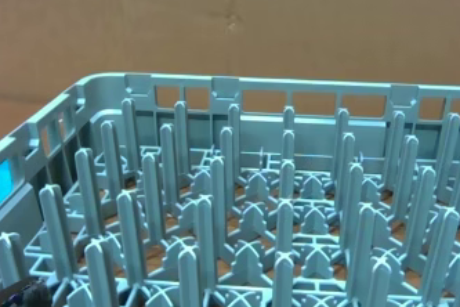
> Is the dish rack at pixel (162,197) further left than the gripper is?
Yes
> What is the projected distance from the fingertips to the dish rack along the approach direction? (Unit: centimeters)
Around 27.3 cm
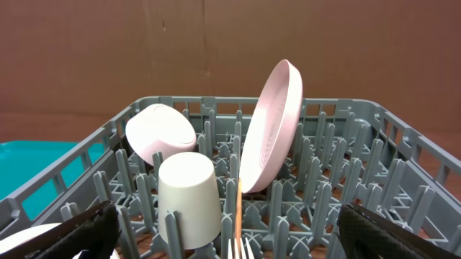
> Is the round pink plate at pixel (276,115) further left than the gripper is?
No
> What is the projected distance from the fingertips to the thin wooden stick along the approach direction? (Unit: centimeters)
Around 9.9 cm
